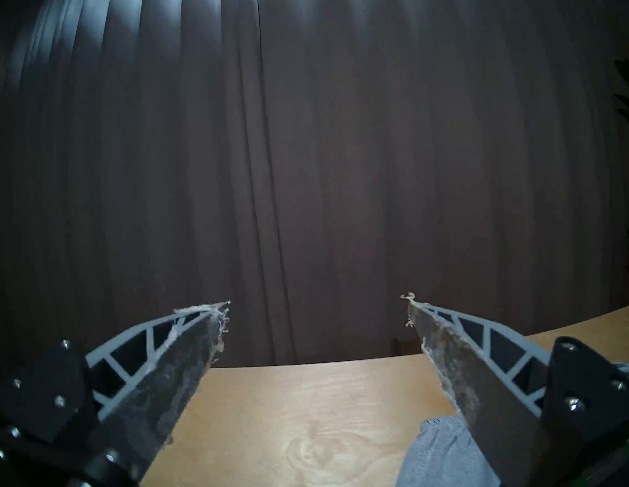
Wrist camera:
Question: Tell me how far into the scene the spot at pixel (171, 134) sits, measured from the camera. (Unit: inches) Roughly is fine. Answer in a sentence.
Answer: The z-distance from the camera to the spot at pixel (171, 134) is 41 inches.

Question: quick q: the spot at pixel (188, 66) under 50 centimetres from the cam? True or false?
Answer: False.

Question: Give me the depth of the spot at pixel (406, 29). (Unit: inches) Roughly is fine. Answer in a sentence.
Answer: Looking through the camera, the spot at pixel (406, 29) is about 38 inches away.

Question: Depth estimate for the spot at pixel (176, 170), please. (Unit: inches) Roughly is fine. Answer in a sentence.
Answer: In camera coordinates, the spot at pixel (176, 170) has a depth of 42 inches.

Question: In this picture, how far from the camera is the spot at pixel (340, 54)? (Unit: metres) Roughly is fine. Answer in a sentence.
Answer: The z-distance from the camera to the spot at pixel (340, 54) is 1.00 metres.

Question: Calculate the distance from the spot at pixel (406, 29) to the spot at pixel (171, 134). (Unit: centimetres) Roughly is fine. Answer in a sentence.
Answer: Between the spot at pixel (406, 29) and the spot at pixel (171, 134), the distance is 106 centimetres.

